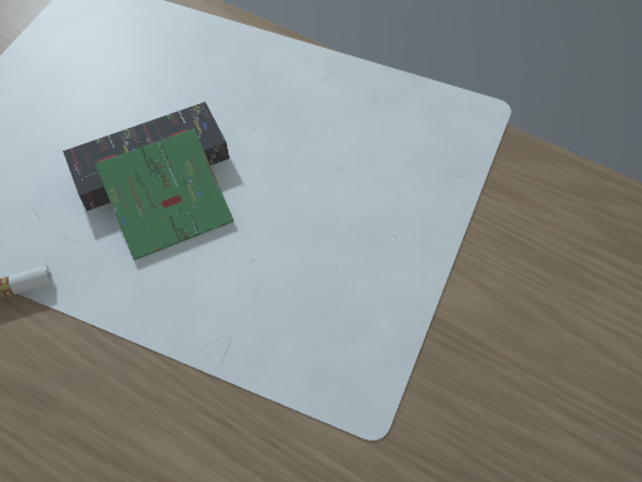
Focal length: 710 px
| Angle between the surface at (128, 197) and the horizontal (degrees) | 19 |
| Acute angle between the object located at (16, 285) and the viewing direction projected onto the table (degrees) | 72 |
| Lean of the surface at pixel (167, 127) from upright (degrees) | 90 |
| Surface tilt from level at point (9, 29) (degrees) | 0 |
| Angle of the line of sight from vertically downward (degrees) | 32 |
